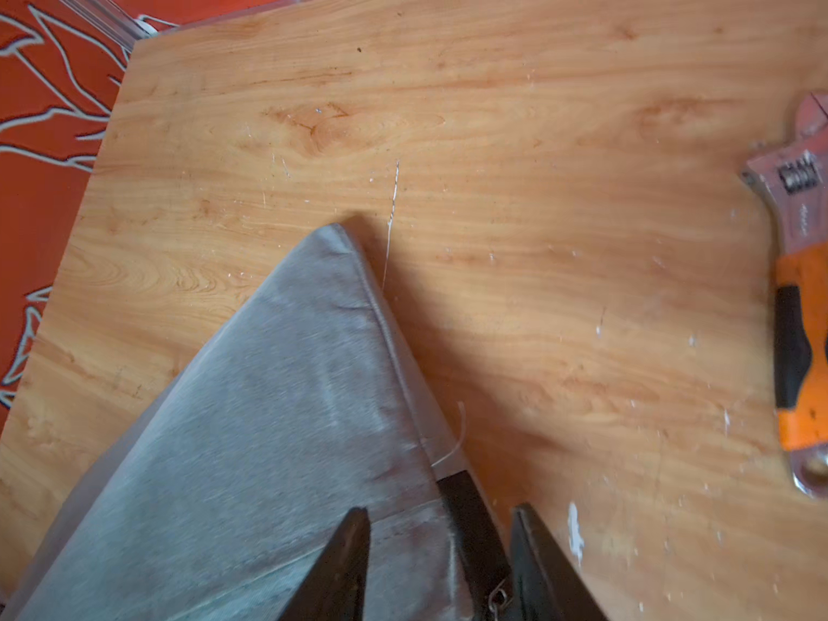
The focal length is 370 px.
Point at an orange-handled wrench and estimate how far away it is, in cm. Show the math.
Pixel: (809, 294)
Edge pixels: (790, 469), (808, 93)
Span in the image = sqrt((808 - 790)^2 + (469 - 93)^2) = 376 px
Actual span ≈ 19.8 cm
Depth = focal length * actual span / span in the image = 370 * 19.8 / 376 = 19.5 cm
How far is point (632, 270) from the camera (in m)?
0.234
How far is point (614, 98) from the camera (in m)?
0.260
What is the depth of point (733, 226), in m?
0.217
